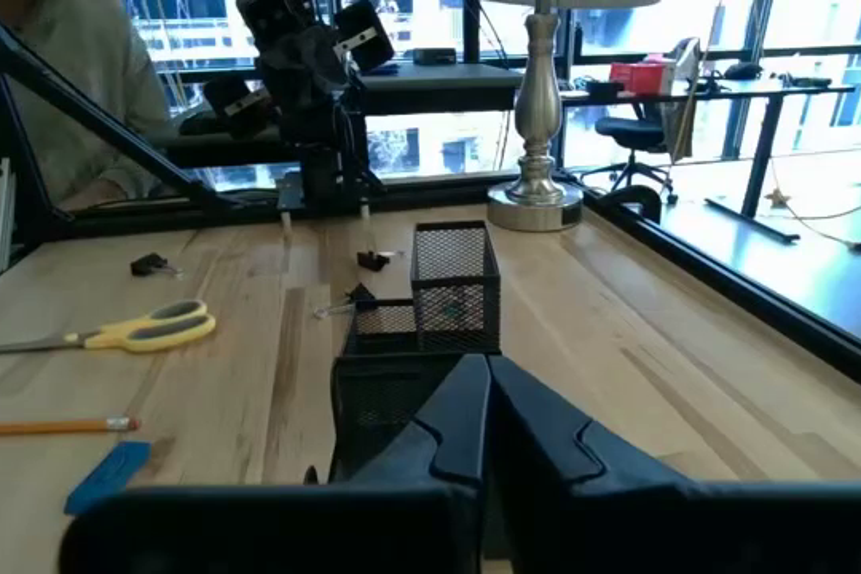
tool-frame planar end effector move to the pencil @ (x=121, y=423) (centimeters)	left: 22.2, down: 14.6
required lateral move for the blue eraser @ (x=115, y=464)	left
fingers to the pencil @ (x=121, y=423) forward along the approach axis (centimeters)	18.9
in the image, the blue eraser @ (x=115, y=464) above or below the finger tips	below
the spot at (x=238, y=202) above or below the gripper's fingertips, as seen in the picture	above
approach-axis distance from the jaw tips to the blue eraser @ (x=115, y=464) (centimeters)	15.3
